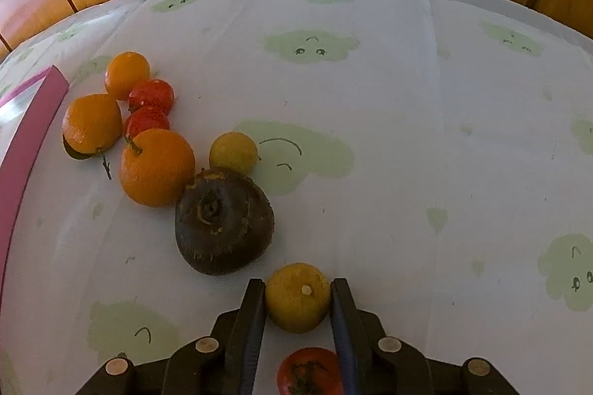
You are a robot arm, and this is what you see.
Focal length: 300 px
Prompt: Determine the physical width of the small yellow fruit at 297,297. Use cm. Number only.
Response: 2.4

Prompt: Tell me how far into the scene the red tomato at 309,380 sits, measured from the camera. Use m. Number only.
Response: 0.091

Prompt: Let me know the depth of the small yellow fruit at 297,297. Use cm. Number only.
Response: 10.7

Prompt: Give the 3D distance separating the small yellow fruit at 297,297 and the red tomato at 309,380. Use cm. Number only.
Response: 3.1

